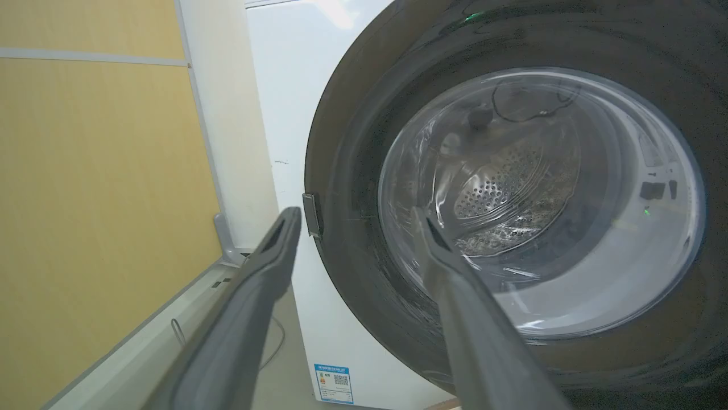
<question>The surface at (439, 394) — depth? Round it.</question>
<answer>About 49cm.</answer>
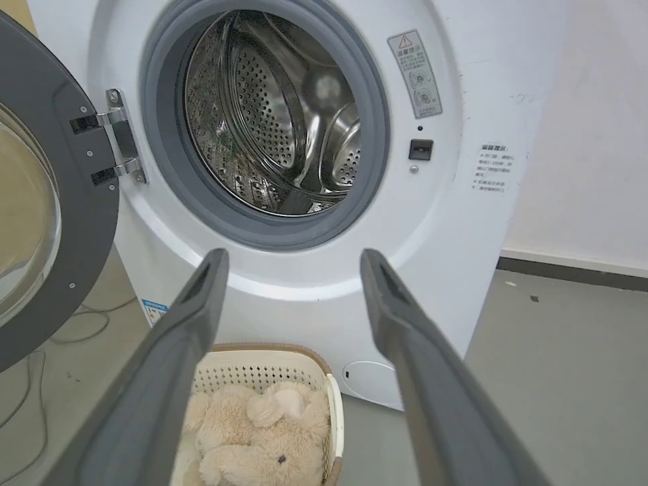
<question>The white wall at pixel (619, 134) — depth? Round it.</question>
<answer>About 72cm.</answer>
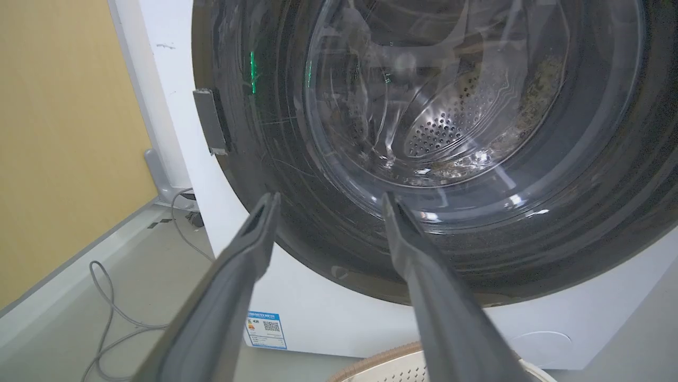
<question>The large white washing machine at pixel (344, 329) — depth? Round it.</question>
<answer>About 42cm.</answer>
